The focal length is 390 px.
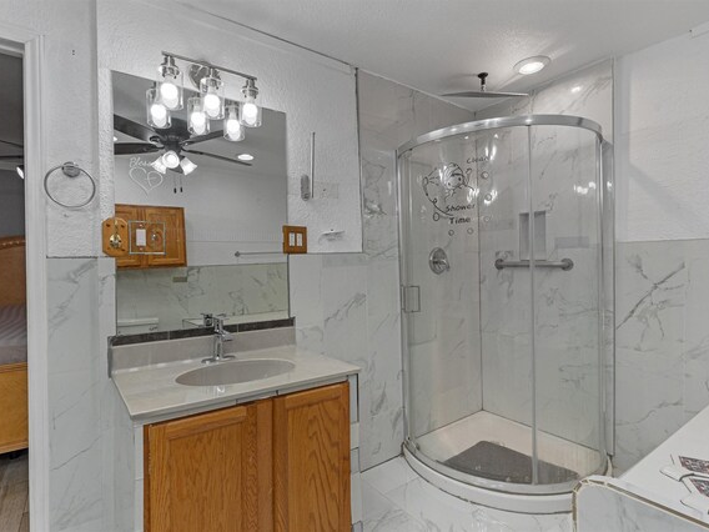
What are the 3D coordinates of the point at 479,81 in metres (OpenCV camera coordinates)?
(0.80, -1.17, 2.50)

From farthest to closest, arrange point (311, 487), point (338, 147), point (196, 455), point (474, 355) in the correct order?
point (474, 355), point (338, 147), point (311, 487), point (196, 455)

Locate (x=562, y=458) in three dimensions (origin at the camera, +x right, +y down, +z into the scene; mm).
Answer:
(1114, 1035, 2122)

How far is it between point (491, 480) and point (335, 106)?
7.12ft

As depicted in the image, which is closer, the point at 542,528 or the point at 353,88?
the point at 542,528

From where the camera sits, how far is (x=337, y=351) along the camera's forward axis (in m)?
2.20

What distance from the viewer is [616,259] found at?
7.33 feet

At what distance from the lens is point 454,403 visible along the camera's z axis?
8.50 feet

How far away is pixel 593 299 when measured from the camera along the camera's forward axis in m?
2.22

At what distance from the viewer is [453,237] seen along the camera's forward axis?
241cm

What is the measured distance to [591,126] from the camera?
2145mm

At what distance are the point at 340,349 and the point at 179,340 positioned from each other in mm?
865

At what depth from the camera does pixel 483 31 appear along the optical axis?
6.38 feet

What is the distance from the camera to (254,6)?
1727mm

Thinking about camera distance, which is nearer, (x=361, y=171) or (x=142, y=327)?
(x=142, y=327)

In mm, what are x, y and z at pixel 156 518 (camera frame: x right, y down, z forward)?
(-597, 762, 1172)

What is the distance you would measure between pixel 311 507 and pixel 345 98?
205 centimetres

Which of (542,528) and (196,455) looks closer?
(196,455)

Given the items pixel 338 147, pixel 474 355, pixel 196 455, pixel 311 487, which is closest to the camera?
pixel 196 455

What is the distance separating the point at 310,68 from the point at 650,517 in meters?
2.22

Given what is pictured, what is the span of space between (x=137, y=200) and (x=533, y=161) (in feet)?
6.57

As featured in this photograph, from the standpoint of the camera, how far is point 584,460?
214 cm

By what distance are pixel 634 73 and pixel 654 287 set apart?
1.17 metres
